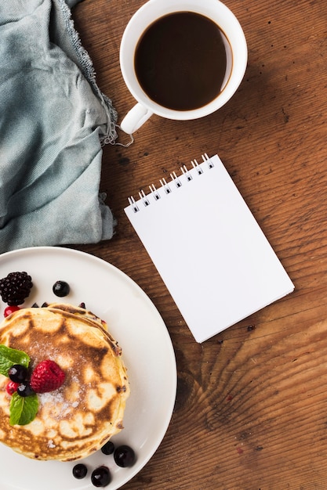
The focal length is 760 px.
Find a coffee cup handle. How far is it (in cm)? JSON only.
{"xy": [135, 118], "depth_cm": 48.9}
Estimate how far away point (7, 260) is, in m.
0.52
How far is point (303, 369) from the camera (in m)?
0.53
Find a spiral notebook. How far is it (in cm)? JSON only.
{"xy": [208, 247], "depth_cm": 52.7}
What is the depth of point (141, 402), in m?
0.52
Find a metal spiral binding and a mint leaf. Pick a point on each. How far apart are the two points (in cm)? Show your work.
Metal spiral binding: at (167, 184), depth ≈ 53.1 cm
Mint leaf: at (23, 408), depth ≈ 48.3 cm
Difference across the image ≈ 17.2 cm
Depth difference = 53.1 - 48.3 = 4.8 cm
Distance = √(difference across the image² + depth difference²) = √(17.2² + 4.8²) = 17.9 cm
